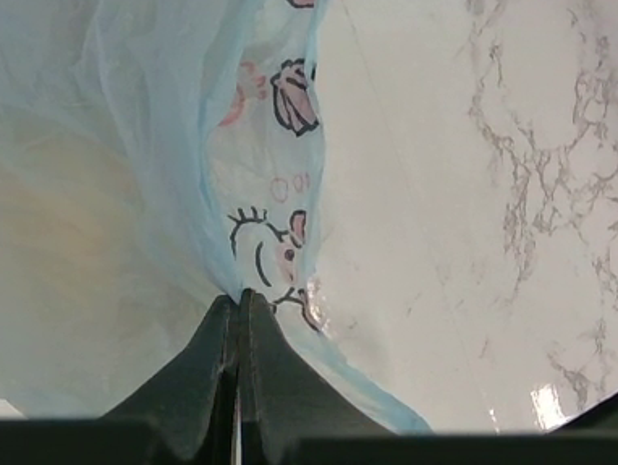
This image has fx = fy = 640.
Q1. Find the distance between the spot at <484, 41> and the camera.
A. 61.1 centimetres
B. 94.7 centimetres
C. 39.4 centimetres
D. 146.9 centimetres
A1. C

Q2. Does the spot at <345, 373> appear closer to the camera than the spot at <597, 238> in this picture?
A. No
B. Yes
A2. B

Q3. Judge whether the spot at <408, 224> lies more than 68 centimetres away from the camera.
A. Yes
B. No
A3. B

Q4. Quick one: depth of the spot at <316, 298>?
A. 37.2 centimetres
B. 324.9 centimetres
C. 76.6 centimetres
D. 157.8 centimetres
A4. A

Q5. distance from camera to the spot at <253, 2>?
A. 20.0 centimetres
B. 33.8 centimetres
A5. B

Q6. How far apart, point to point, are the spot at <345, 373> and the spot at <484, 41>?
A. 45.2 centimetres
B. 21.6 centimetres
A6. B

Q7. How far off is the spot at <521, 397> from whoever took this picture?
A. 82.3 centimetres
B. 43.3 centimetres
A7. B

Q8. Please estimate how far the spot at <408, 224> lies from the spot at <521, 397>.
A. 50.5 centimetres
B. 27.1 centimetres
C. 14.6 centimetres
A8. C

